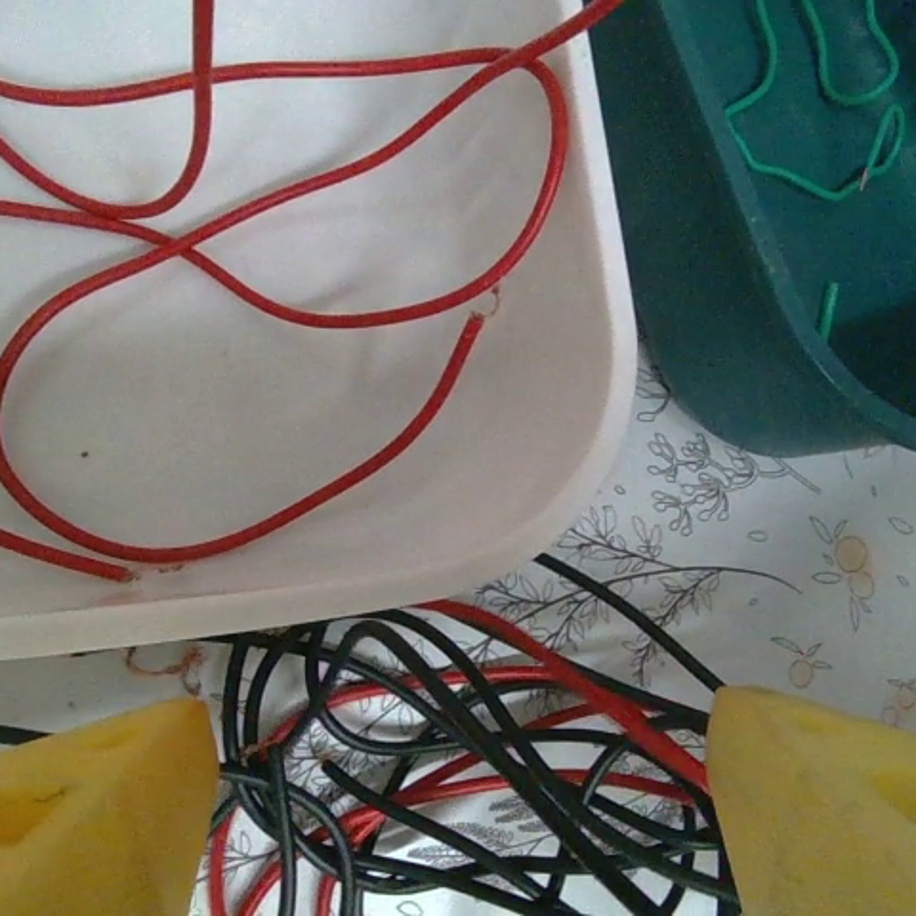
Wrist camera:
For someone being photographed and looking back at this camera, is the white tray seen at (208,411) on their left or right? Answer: right
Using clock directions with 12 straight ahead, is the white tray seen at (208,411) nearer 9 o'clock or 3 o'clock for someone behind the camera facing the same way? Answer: 9 o'clock
